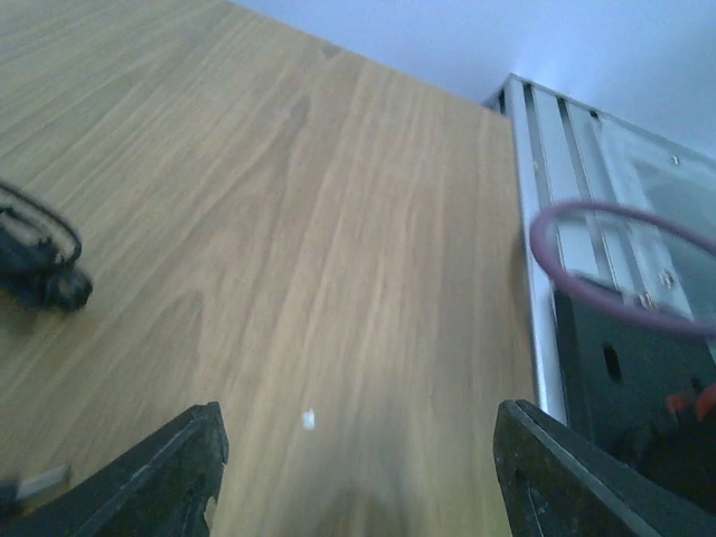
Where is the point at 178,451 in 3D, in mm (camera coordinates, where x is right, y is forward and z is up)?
(-30, 73, -30)

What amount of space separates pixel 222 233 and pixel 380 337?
6.8 centimetres

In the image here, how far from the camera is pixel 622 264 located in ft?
0.74

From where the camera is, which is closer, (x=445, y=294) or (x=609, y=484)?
(x=609, y=484)

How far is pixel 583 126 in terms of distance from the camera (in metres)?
0.31

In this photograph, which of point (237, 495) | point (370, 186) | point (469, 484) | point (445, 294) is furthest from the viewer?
point (370, 186)

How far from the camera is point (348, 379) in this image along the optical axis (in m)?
0.14

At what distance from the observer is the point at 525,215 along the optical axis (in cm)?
22.4

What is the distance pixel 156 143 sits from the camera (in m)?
0.18

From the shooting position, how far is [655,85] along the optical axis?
0.31 meters

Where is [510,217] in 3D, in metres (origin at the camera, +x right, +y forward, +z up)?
(0.078, 0.221, 0.028)

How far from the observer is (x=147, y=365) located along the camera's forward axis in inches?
4.78

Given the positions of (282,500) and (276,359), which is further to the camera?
(276,359)

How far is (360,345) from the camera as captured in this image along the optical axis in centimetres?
14.7

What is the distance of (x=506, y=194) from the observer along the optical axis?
23.3cm

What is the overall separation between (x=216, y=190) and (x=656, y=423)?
0.18 metres

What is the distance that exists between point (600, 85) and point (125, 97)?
31.3 centimetres

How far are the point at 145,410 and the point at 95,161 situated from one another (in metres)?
0.10

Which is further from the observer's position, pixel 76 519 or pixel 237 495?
pixel 237 495

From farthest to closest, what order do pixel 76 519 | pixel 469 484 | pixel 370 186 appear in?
pixel 370 186
pixel 469 484
pixel 76 519

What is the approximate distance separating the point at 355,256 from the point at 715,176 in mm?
324

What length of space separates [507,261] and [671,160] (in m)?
0.22

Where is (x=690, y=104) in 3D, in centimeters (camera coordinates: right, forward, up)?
(24.5, 31.7, 12.3)
